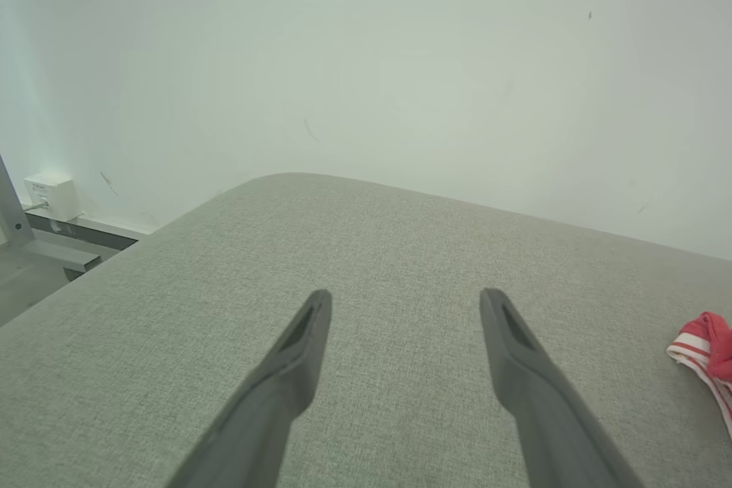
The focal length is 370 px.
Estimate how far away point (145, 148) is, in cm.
72.9
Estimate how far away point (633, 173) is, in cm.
58.8
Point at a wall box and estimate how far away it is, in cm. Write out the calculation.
Position in the image: (50, 194)
Opposite edges: (45, 173), (61, 221)
Size in pixels = sqrt((61 - 45)^2 + (221 - 173)^2) = 51 px
True size: about 11.0 cm
Distance from the camera = focal length * true size / size in pixels = 370 * 11.0 / 51 = 79.8 cm
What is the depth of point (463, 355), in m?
0.245
